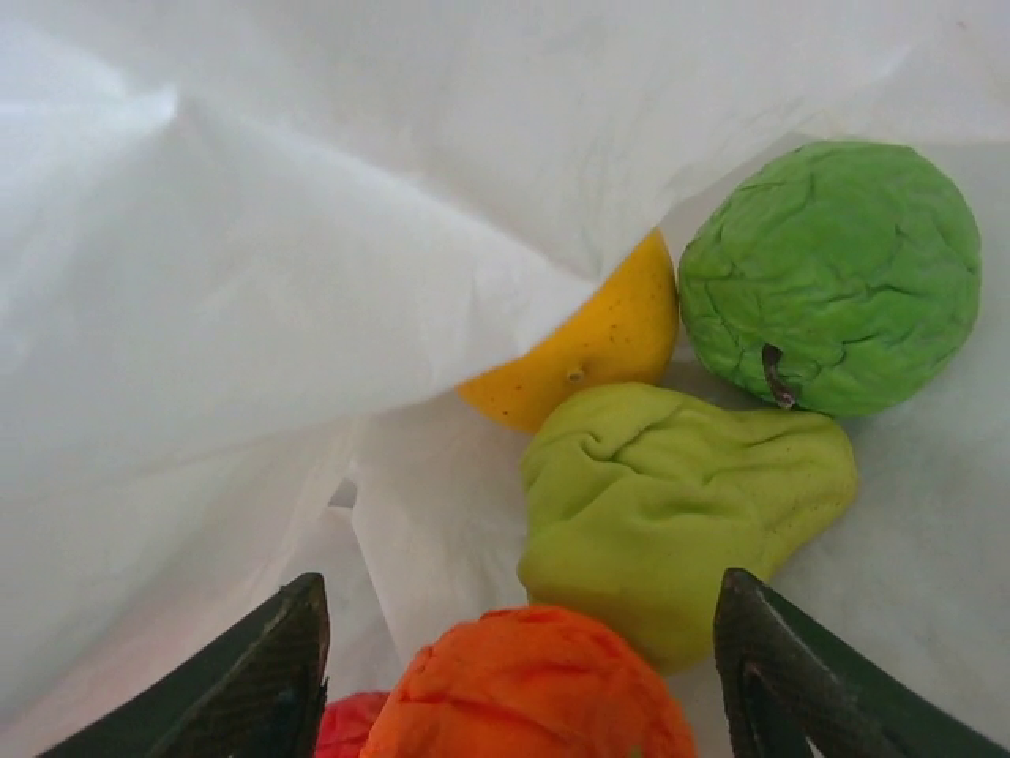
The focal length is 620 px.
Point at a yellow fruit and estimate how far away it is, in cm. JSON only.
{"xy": [619, 338], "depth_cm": 16.3}
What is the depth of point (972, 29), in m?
0.23
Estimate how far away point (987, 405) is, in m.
0.16
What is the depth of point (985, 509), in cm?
14.9
